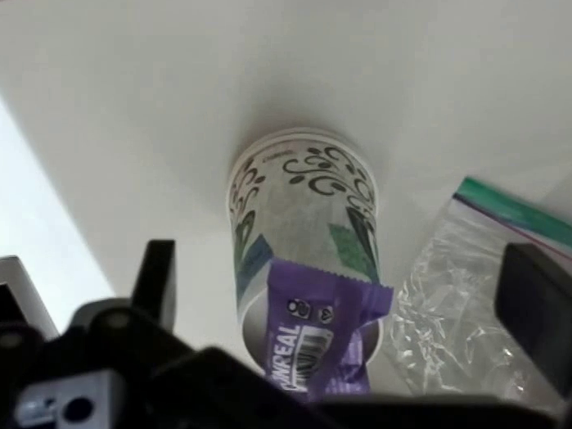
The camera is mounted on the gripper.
camera-nearest of the surface at (x=278, y=183) and the surface at (x=442, y=183) = surface at (x=278, y=183)
spatial distance the surface at (x=313, y=188) to the surface at (x=137, y=260) (inches) = 6.0
the surface at (x=128, y=203) depth (from camera) (inches) = 14.5
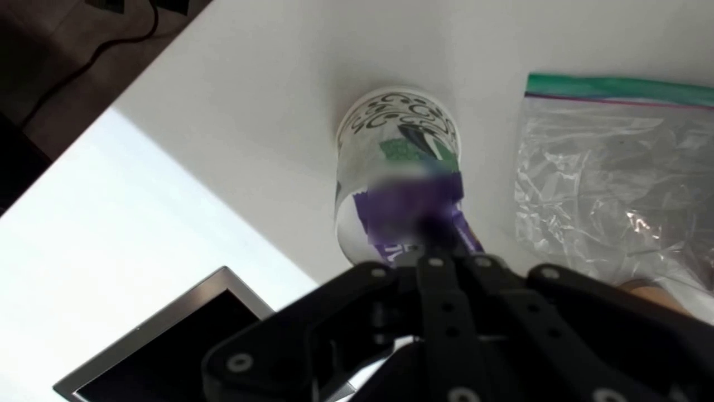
camera-nearest of the surface at (x=478, y=186) and the surface at (x=386, y=341) = surface at (x=386, y=341)
spatial distance the surface at (x=9, y=204) to the surface at (x=28, y=310) (inches) = 42.1
the surface at (x=690, y=307) depth (from camera) (inches) = 12.7
